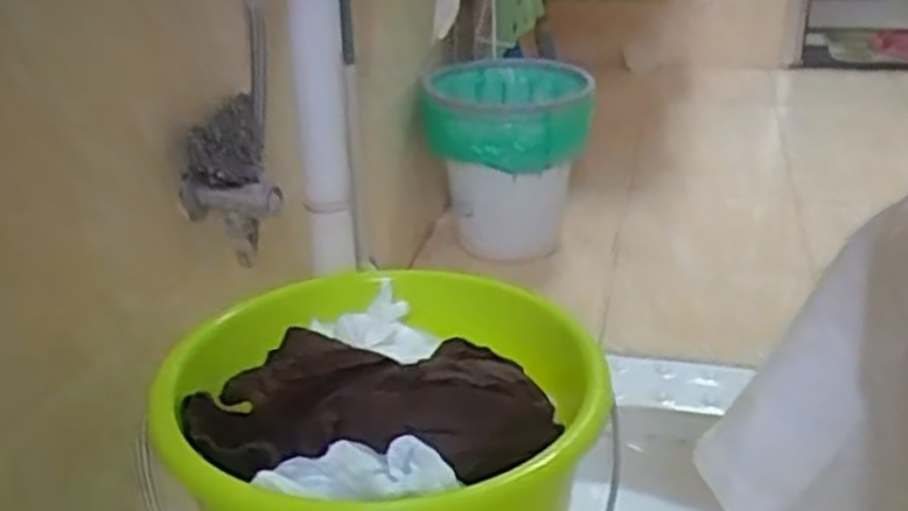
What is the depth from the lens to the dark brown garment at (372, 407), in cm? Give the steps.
Edges: (180, 404), (555, 407)
True size parallel to the image plane ~ 26.1 cm
Size in the image = sqrt((555 - 180)**2 + (407 - 404)**2) = 375 px
Focal length ~ 900 px
Distance from the camera = focal length * true size / size in the image = 900 * 26.1 / 375 = 62.6 cm
